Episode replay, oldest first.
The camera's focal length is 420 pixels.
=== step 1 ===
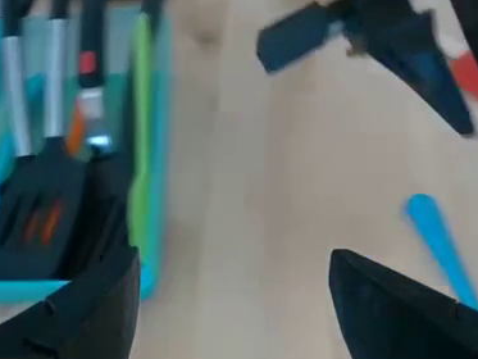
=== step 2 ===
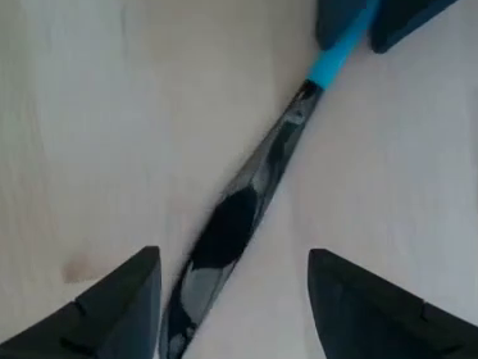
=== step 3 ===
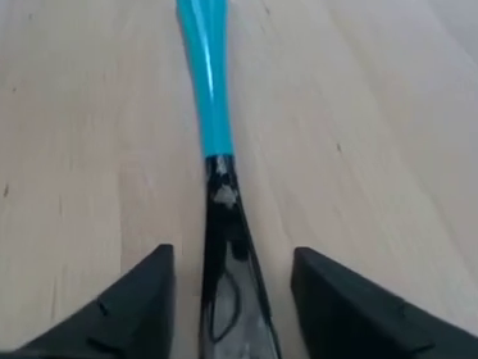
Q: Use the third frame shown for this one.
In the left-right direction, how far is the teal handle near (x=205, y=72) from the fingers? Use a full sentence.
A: The arm's lateral step to align the jaws with the teal handle near (x=205, y=72) is 0.9 centimeters to the left.
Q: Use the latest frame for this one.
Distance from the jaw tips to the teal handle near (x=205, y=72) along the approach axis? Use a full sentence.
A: Along where the gripper points, the separation between its tips and the teal handle near (x=205, y=72) is 3.8 centimeters.
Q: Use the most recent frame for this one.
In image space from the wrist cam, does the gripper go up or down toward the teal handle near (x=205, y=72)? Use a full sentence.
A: In the camera picture, the vertical way to aim at the teal handle near (x=205, y=72) is up.
